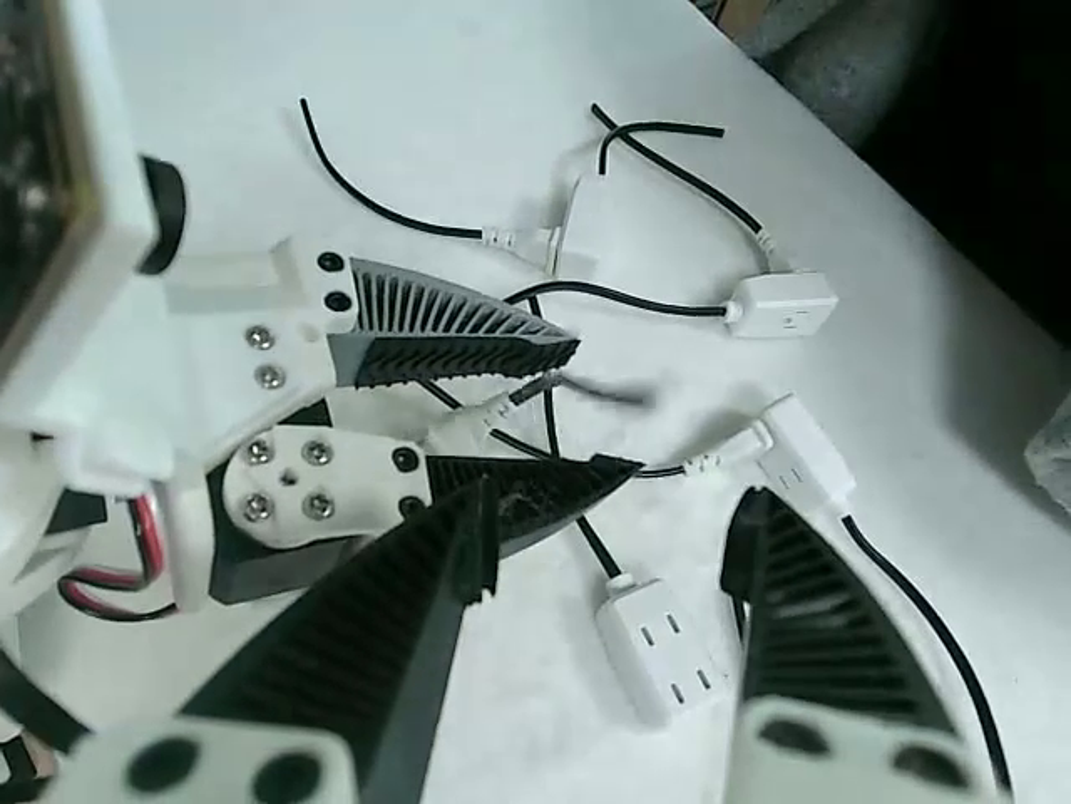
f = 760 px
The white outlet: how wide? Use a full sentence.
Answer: The white outlet measures 0.034 m across.
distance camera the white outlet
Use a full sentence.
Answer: Measured from the camera, the white outlet is 0.290 m away.
